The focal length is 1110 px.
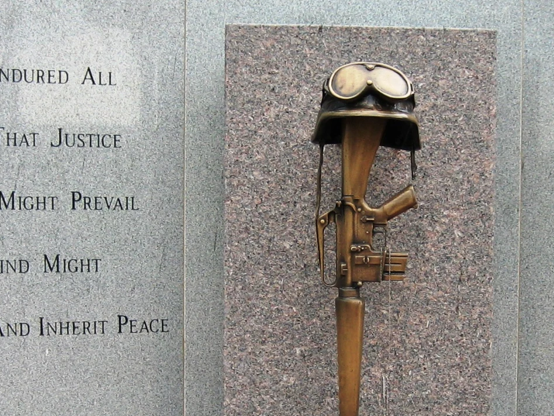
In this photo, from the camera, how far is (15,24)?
15.8ft

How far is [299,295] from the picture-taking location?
4.35 metres

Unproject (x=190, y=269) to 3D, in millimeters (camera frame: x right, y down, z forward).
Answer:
(-374, 268, 4853)

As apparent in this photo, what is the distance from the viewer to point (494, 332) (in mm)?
4766

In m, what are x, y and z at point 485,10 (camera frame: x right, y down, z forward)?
(0.91, -0.85, 4.85)

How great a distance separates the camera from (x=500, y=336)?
4.76 meters

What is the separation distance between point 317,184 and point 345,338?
71cm

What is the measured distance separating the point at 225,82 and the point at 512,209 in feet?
4.46

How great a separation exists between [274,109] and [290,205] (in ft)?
1.25

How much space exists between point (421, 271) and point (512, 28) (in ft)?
4.05

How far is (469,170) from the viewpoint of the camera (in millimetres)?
4362

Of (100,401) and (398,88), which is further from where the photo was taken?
(100,401)

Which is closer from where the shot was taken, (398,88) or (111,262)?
(398,88)

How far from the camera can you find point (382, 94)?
3779mm

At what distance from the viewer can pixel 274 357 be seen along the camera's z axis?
4356 millimetres

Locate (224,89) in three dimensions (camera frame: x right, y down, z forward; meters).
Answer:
(-0.22, -0.49, 4.69)

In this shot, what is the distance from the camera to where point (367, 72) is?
384 centimetres

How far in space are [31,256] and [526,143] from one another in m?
2.18

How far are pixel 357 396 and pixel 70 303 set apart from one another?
58.3 inches

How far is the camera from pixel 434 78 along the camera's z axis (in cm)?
439
